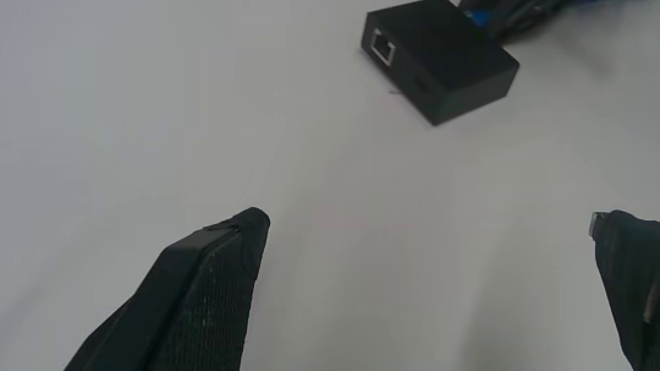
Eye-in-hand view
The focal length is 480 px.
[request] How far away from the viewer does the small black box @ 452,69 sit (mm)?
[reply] Around 196 mm.
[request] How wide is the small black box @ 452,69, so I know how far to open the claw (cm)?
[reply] Around 6 cm.
